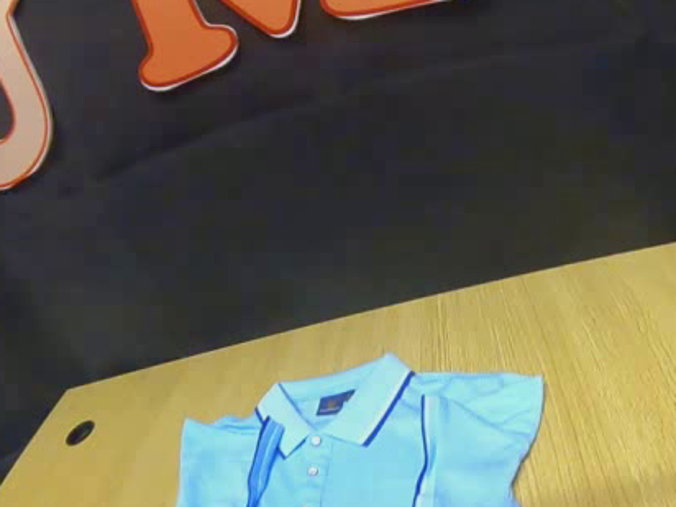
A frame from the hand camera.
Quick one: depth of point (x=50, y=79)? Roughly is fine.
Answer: Point (x=50, y=79) sits about 513 millimetres away.
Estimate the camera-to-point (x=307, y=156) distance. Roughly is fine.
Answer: I'd say 543 millimetres.
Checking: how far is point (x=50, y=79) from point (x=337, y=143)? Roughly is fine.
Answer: roughly 353 millimetres
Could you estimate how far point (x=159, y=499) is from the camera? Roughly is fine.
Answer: Close to 449 millimetres.
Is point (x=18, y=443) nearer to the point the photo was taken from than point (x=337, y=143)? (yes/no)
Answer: No.
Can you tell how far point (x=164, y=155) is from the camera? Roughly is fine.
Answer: 554 millimetres.
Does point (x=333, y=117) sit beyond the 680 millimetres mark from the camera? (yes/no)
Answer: No.
